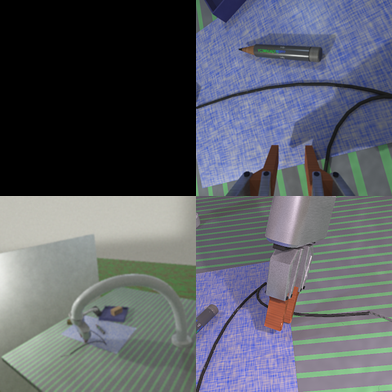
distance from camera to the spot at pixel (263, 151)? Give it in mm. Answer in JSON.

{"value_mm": 192}

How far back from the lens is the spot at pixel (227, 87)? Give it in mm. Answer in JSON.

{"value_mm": 219}

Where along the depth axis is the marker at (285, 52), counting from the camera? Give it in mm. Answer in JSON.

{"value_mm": 170}

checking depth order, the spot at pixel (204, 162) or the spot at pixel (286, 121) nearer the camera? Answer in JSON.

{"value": "spot at pixel (286, 121)"}

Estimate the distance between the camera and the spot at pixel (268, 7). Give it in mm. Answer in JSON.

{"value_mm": 201}

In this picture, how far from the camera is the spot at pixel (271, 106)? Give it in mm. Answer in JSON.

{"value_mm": 191}

